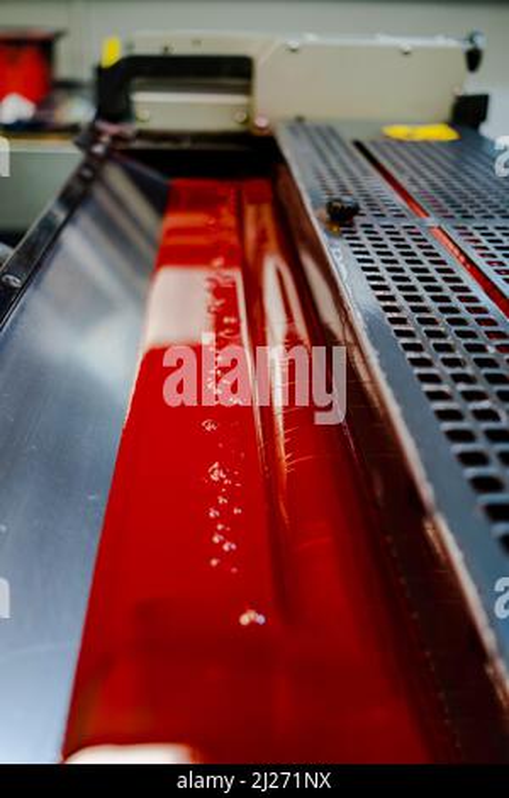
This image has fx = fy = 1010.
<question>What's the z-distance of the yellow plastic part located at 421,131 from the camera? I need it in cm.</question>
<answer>98.7 cm, roughly.</answer>
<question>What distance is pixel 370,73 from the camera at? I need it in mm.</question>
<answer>Somewhere near 1029 mm.</answer>
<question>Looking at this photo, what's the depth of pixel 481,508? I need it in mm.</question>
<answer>Roughly 450 mm.</answer>
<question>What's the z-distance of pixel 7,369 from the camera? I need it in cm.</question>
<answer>It's 63.8 cm away.</answer>
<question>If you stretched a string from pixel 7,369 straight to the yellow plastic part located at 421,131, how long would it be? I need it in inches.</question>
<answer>approx 21.0 in</answer>
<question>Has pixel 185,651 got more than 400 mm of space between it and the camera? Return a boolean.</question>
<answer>true</answer>
